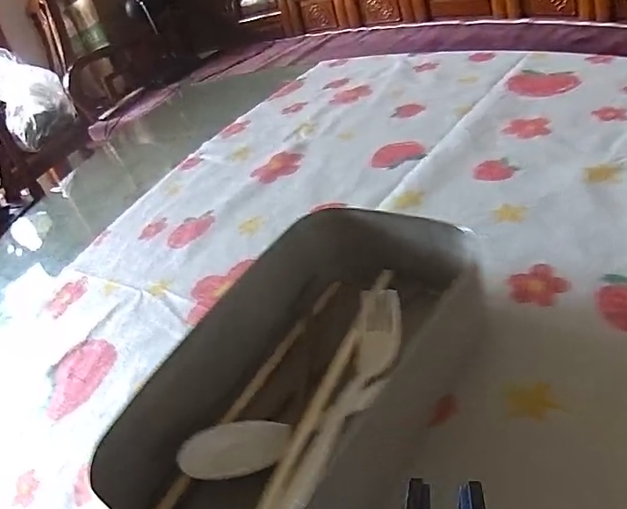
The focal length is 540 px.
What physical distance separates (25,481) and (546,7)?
4.342 ft

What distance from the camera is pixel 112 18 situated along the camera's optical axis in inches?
68.65

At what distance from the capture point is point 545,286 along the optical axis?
29.1 centimetres

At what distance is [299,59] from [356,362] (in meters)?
1.196

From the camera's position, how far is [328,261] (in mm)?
344

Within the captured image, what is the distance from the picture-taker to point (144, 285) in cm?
45.6

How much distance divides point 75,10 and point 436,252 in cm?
199.7

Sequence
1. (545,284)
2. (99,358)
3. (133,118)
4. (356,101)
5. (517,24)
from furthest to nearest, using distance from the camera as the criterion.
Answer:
(133,118) > (517,24) > (356,101) > (99,358) > (545,284)

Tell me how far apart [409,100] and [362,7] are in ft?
3.401

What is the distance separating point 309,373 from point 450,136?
0.280 meters

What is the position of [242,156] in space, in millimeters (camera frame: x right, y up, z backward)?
(-82, 111, -601)

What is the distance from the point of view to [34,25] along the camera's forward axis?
1.796 m

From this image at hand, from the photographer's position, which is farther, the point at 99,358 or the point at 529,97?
the point at 529,97

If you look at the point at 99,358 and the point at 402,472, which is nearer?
the point at 402,472

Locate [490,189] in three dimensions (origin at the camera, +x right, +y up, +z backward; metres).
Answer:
(0.129, 0.051, -0.387)

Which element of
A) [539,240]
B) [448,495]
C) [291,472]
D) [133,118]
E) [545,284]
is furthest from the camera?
[133,118]

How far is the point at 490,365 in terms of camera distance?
0.261 m

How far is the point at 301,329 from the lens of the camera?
329 millimetres

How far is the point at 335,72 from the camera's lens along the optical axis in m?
0.757

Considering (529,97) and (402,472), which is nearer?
(402,472)

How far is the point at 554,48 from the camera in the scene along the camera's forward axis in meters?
0.918

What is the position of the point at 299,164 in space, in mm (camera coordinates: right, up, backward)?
(-16, 89, -532)

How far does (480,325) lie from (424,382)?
55mm
